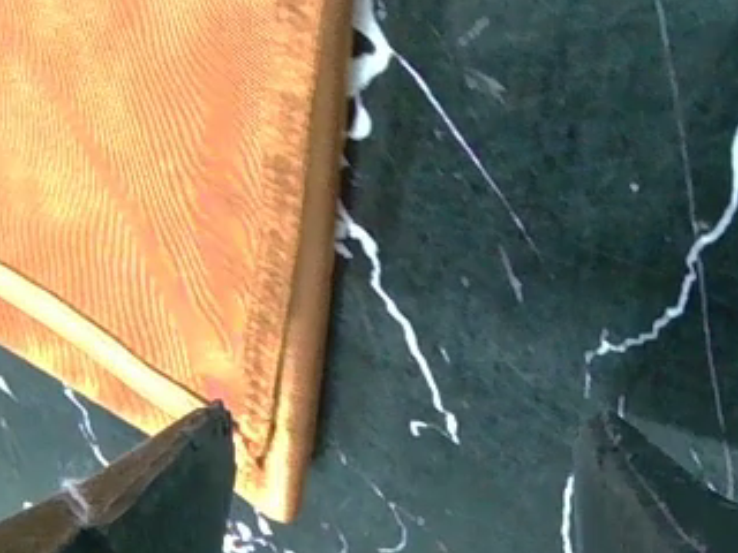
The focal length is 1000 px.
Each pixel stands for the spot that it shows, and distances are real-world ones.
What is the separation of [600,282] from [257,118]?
0.056 metres

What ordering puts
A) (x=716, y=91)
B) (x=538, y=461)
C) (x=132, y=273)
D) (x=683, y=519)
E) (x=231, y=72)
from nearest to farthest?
1. (x=683, y=519)
2. (x=716, y=91)
3. (x=231, y=72)
4. (x=538, y=461)
5. (x=132, y=273)

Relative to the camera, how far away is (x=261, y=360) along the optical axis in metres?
0.176

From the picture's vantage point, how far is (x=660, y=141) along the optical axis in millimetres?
127

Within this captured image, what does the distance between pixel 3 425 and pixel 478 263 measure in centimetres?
17.7

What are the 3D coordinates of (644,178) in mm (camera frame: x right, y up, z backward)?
(37, 13, -131)

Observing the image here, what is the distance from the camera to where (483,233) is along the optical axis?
15.2 cm

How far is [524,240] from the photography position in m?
0.148

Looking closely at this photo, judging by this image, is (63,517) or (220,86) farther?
(220,86)

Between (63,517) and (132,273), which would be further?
(132,273)

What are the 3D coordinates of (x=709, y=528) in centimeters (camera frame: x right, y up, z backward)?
(3.2, -2.4, -9.2)

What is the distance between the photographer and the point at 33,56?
7.18 inches

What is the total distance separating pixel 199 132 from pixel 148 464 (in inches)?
2.43

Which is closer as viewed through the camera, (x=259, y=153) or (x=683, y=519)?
(x=683, y=519)

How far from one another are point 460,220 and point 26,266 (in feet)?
0.352

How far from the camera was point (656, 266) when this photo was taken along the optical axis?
13.8 centimetres

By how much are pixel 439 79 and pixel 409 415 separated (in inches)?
2.70

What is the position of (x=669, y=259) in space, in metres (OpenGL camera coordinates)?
(0.042, 0.002, -0.136)

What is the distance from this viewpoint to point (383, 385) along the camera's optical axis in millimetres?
184

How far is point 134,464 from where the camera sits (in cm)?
12.1

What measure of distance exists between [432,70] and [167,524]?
7.0 cm

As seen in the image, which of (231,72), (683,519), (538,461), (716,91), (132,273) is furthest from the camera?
(132,273)

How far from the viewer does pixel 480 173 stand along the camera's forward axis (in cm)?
14.6
